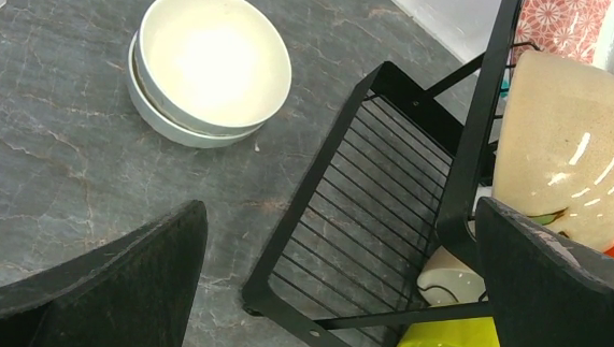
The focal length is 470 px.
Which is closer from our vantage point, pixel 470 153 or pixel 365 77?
pixel 470 153

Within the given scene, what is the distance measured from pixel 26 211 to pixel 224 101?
156 mm

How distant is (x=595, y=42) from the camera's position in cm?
26.9

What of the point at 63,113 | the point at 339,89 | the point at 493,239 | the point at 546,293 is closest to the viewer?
the point at 546,293

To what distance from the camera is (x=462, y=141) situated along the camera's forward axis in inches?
9.23

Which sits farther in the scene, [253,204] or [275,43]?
[253,204]

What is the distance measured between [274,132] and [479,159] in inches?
10.80

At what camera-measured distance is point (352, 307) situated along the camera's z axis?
0.44m

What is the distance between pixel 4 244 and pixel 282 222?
0.634 ft

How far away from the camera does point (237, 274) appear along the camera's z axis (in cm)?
39.9

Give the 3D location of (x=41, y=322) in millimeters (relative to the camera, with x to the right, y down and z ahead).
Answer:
(-39, 22, 72)

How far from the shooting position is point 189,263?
0.444 feet

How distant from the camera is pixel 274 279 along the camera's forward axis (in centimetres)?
41.5

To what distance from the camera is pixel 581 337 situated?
0.08 metres

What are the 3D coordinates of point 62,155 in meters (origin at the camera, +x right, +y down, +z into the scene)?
(-0.182, -0.014, 0.362)

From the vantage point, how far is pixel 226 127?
339mm

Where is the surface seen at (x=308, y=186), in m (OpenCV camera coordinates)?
(0.002, 0.011, 0.425)

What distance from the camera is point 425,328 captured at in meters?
0.42

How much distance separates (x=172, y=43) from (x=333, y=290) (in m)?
0.26

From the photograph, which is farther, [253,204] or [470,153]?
[253,204]

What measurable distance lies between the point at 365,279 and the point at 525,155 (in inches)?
11.26

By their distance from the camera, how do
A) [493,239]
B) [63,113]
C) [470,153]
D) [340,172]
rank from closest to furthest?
[493,239] → [470,153] → [63,113] → [340,172]

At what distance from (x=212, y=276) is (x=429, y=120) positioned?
29.9cm
